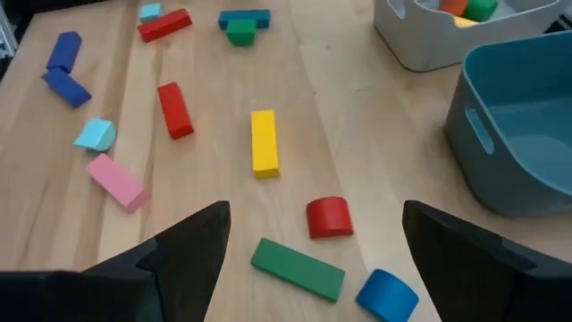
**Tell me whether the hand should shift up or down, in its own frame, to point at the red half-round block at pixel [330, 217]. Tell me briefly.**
It's down.

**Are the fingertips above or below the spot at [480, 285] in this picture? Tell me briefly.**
In the picture, the fingertips are above the spot at [480, 285].

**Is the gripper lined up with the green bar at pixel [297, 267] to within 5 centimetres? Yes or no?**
No.

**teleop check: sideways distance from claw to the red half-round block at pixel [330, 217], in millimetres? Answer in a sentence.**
The lateral offset of the red half-round block at pixel [330, 217] from the gripper fingertips is 25 millimetres to the right.

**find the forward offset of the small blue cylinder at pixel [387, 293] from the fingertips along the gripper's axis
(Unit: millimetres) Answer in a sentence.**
The small blue cylinder at pixel [387, 293] lies ahead of the gripper tips, along the gripper axis, by 66 millimetres.

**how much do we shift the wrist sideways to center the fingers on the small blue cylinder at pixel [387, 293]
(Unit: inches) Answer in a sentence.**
The TCP must translate sideways to align with the small blue cylinder at pixel [387, 293], by 2.4 inches to the right.

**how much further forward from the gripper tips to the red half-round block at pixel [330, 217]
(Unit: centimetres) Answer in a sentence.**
The along-axis distance from the fingertips to the red half-round block at pixel [330, 217] works out to 11.4 centimetres.

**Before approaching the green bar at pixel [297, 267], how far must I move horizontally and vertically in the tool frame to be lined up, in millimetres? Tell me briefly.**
Move 3 millimetres to the left and 103 millimetres down.

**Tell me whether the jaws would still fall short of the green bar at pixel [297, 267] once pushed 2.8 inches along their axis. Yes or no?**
Yes.

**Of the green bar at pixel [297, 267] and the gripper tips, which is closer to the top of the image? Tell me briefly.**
The gripper tips are closer to the top edge than the green bar at pixel [297, 267].

